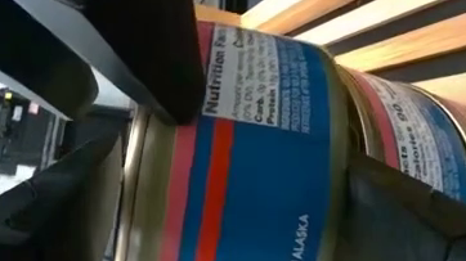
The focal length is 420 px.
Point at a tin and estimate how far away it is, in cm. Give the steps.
Position in the image: (236, 178)
Opposite edges: (128, 157), (344, 182)
Span in the image = √((344 − 128)² + (182 − 157)²) = 217 px
Real span ≈ 4.4 cm
Depth = focal length × real span ÷ span in the image = 420 × 4.4 ÷ 217 = 8.5 cm
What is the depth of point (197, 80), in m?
0.08
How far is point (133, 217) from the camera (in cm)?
8.4
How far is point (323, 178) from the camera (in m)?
0.08
